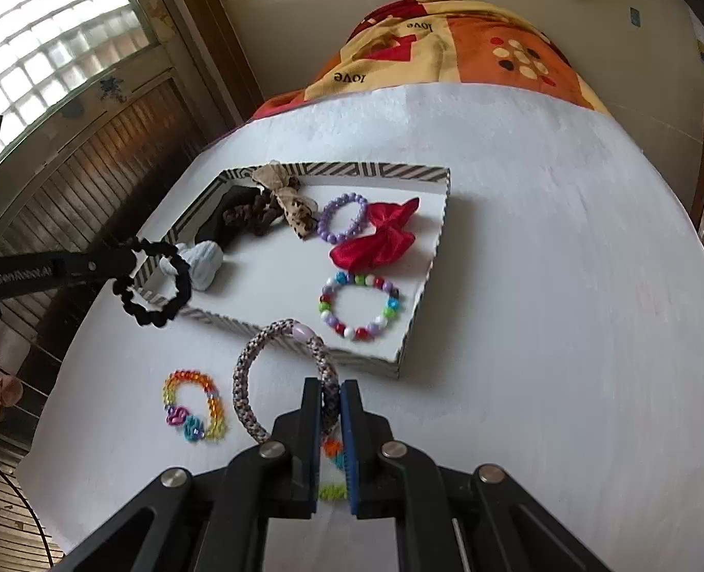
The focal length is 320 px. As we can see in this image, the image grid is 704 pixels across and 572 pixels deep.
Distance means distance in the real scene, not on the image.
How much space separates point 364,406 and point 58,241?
22.80 inches

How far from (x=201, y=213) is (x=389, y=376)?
1.154ft

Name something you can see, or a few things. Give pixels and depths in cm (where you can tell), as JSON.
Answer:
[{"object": "white tablecloth", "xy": [545, 315], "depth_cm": 23.0}, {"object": "speckled braided bracelet", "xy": [257, 361]}, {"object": "rainbow bead bracelet", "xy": [195, 406]}, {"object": "tray", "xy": [416, 304], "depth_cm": 22.1}]

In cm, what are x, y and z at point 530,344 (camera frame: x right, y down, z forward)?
(14.3, 4.4, 21.9)

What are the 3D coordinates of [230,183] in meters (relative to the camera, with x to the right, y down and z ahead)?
(-0.186, -0.162, 0.446)

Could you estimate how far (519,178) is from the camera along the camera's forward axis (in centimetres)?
33.4

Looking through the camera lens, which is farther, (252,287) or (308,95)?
(308,95)

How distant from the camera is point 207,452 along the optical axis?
21.3 cm

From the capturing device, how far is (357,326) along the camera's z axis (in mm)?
258

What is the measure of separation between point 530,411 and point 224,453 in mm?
238

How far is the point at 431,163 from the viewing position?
0.37 m

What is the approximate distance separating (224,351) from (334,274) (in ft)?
0.42

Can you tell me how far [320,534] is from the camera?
163mm

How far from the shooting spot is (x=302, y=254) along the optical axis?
327mm

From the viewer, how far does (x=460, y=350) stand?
230 millimetres

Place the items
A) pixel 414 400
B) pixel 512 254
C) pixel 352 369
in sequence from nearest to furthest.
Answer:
pixel 414 400 → pixel 352 369 → pixel 512 254

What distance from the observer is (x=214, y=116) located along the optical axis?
705 mm

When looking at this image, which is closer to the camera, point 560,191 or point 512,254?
point 512,254
